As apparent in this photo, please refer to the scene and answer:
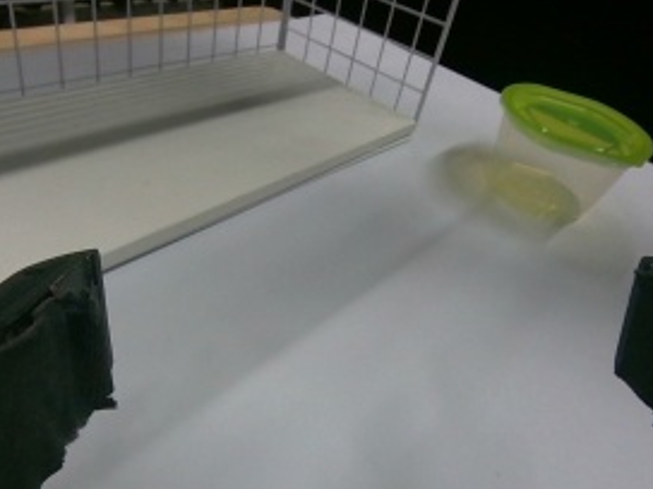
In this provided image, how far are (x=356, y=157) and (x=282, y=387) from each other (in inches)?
7.86

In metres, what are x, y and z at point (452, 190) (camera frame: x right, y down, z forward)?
(0.089, -0.038, 0.372)

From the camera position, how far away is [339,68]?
50.1 cm

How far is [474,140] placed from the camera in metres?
0.445

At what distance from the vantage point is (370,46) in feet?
1.874

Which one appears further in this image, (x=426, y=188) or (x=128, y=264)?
(x=426, y=188)

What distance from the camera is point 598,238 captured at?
36.2 centimetres

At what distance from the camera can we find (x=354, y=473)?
191 millimetres

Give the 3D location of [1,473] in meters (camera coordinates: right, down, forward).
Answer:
(-0.038, 0.027, 0.060)

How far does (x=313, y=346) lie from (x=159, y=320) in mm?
69

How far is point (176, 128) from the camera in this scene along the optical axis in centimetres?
33.0

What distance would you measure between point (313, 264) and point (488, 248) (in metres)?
0.118

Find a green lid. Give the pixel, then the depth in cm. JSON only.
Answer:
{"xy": [574, 121], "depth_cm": 36.9}

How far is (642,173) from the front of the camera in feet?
1.530

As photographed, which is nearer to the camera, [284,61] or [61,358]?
[61,358]

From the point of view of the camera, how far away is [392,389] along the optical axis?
0.226 meters

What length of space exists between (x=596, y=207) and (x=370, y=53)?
279 mm

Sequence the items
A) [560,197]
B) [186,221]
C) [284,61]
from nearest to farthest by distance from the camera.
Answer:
[186,221] → [560,197] → [284,61]
